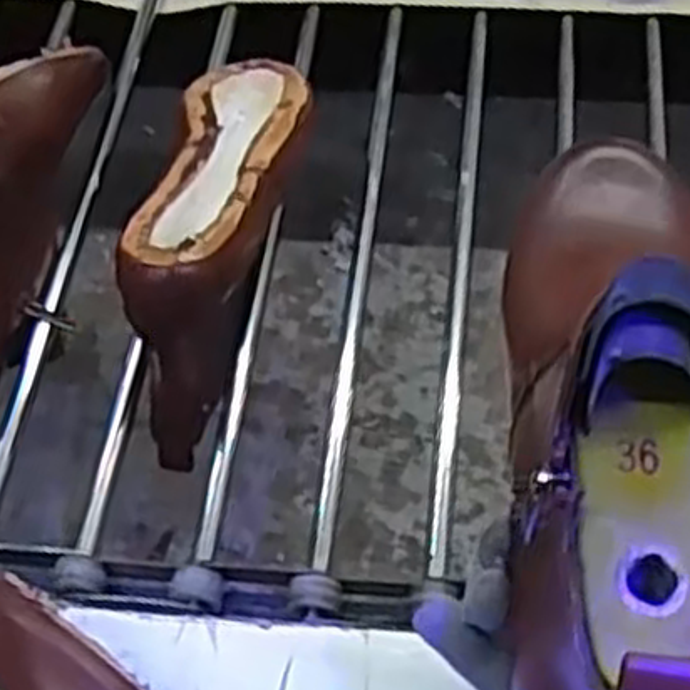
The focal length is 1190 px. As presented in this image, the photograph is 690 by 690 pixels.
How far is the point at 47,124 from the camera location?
2.308 feet

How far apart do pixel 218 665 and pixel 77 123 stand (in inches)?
14.46

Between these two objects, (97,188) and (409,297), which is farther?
(409,297)

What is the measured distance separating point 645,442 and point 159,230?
36.3 centimetres

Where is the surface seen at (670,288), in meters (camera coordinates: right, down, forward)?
(0.076, -0.013, 0.279)

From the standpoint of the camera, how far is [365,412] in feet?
2.738

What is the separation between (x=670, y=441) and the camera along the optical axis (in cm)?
31.0

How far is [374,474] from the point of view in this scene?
31.61 inches

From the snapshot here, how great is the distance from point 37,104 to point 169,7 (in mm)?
196

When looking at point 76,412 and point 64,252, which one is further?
point 76,412

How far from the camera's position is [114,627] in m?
0.531

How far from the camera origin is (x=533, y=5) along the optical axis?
844 mm

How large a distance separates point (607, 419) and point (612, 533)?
3.1 centimetres

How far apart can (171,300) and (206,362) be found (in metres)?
0.051

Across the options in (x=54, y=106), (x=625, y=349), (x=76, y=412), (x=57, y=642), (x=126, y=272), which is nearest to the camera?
(x=625, y=349)

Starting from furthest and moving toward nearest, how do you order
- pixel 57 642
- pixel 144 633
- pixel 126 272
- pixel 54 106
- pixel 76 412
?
pixel 76 412 → pixel 54 106 → pixel 126 272 → pixel 144 633 → pixel 57 642

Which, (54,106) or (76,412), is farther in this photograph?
(76,412)

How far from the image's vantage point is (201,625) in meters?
0.530

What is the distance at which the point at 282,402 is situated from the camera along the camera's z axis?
85.1 cm

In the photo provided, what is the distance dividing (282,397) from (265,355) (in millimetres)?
38

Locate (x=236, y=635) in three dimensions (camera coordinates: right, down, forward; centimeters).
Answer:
(-4.8, 12.9, 52.9)

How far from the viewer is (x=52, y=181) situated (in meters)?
0.708

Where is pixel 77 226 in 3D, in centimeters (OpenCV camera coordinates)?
(-16.2, -7.2, 72.3)
